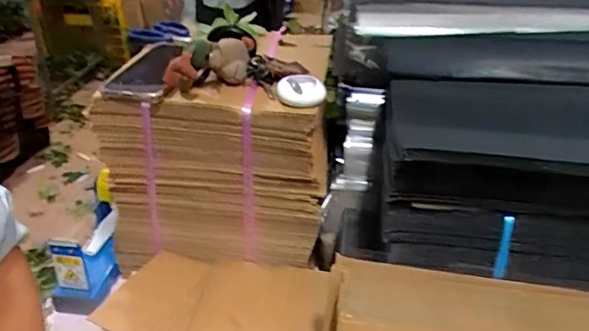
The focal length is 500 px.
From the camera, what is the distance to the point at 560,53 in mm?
564

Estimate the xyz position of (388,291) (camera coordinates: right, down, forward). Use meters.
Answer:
(0.086, 0.115, 0.457)

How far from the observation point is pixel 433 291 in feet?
1.510

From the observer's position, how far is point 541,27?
1.718 ft

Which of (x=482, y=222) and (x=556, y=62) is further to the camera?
(x=556, y=62)

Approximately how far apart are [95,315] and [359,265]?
339 mm

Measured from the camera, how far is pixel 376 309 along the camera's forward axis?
0.450 meters

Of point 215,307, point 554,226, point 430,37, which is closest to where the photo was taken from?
point 554,226

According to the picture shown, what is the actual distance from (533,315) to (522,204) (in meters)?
0.101

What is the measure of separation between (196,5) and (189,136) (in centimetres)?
93.4

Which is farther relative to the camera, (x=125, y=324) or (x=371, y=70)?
(x=371, y=70)

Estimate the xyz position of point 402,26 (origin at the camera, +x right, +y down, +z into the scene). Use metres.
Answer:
(0.115, -0.148, 0.533)

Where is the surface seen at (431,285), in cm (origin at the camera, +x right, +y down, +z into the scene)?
(12.7, 11.1, 46.3)

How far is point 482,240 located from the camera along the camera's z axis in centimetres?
46.7

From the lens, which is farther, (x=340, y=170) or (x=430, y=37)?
(x=340, y=170)

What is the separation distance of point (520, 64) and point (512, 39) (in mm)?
52

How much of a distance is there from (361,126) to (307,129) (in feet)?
0.392

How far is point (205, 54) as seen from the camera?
58.1 centimetres

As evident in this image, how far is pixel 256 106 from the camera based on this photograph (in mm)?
611

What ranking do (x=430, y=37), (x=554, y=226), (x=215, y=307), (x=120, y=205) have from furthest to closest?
(x=120, y=205)
(x=215, y=307)
(x=430, y=37)
(x=554, y=226)

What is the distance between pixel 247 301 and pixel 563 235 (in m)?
0.378

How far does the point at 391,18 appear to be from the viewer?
1.758 ft

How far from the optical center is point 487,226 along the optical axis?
1.515 ft
